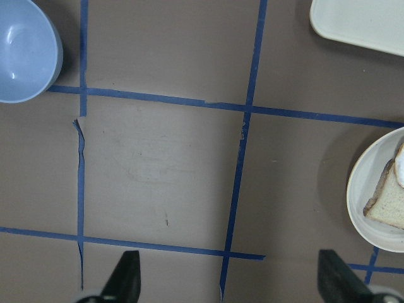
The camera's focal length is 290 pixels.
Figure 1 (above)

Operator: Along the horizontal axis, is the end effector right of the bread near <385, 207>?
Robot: no
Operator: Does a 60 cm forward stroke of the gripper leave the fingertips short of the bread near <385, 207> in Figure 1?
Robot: no
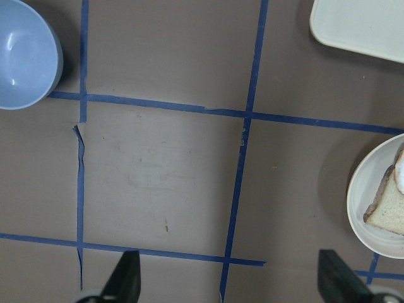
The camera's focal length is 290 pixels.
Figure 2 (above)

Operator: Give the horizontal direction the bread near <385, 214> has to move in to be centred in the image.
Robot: left
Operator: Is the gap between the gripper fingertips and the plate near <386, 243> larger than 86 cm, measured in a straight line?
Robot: no
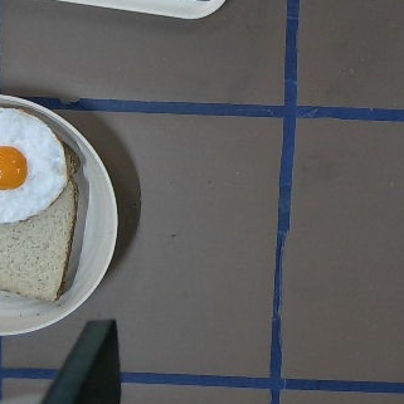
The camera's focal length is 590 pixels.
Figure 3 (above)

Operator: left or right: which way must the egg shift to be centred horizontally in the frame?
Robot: right
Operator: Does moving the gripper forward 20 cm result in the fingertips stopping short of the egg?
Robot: yes
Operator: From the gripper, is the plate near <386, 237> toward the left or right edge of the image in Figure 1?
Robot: right
